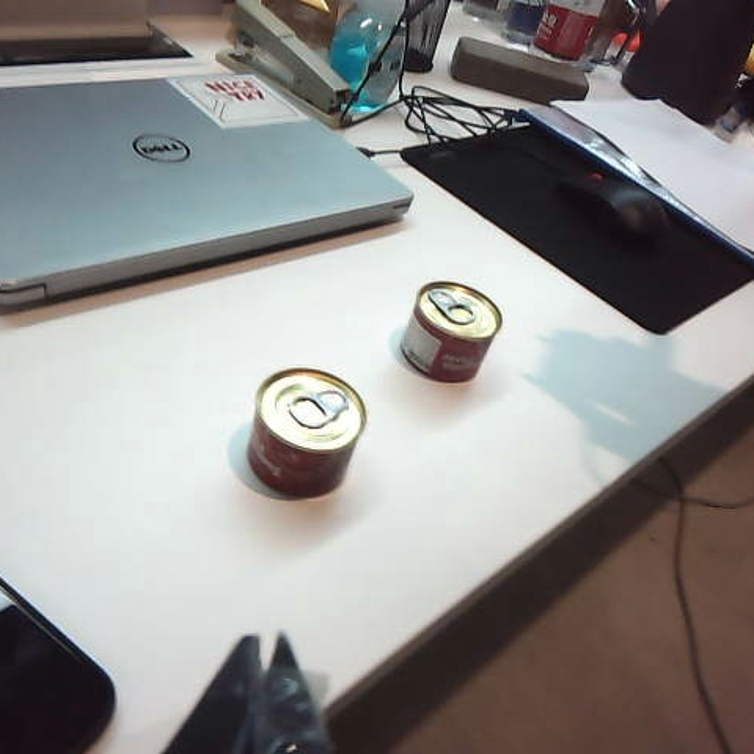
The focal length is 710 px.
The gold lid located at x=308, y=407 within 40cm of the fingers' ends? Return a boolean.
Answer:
True
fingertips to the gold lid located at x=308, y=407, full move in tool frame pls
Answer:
Left 0.5cm / down 9.8cm / forward 22.7cm
